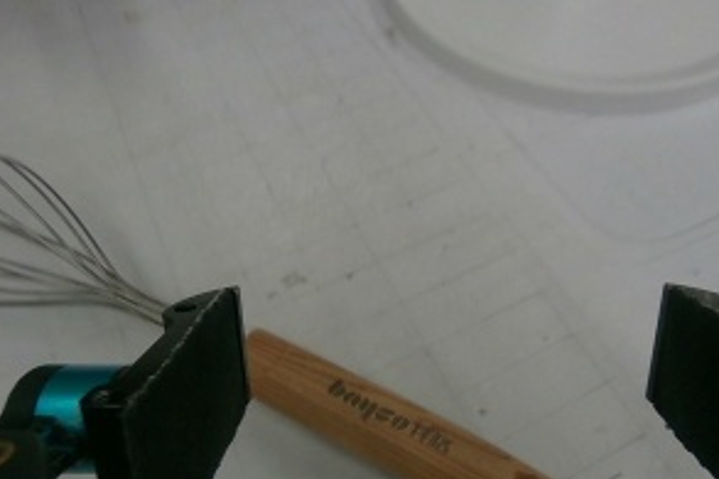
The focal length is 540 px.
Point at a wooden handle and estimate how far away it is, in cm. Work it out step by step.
Position in the image: (398, 436)
Opposite edges: (408, 474), (437, 415)
Span in the image = sqrt((437 - 408)^2 + (474 - 415)^2) = 66 px
Physical span: about 1.9 cm
Distance from the camera = focal length * physical span / span in the image = 540 * 1.9 / 66 = 15.5 cm
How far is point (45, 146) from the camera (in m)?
0.234
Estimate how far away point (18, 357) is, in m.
0.186
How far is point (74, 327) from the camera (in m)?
0.190
